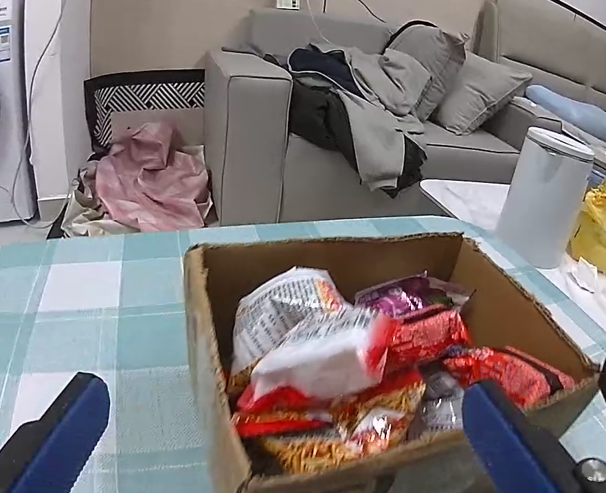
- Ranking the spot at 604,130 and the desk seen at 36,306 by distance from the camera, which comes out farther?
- the spot at 604,130
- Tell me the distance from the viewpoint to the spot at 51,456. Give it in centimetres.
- 6.9 cm
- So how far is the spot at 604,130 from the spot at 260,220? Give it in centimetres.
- 209.5 cm
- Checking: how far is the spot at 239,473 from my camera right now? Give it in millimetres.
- 155 mm
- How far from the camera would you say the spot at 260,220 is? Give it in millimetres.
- 1693 mm
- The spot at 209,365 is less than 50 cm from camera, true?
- yep
